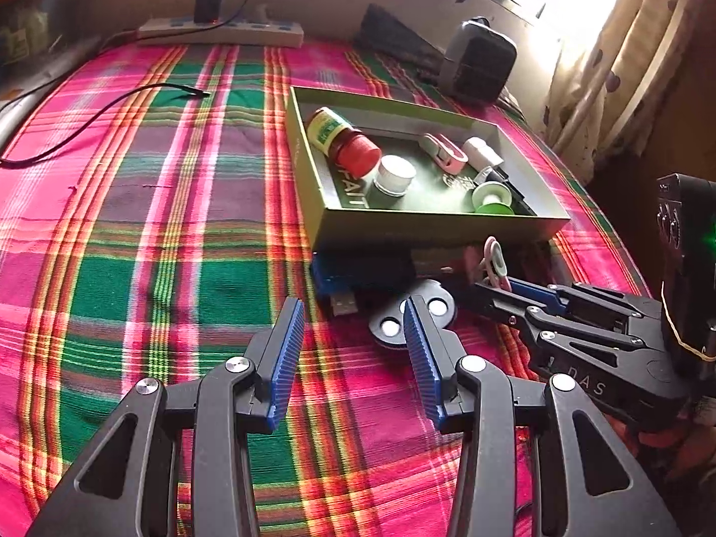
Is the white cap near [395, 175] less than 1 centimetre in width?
Nope.

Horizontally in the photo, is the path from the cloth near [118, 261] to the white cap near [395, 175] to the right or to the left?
Right.

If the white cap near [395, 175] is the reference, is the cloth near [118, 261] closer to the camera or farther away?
Closer.

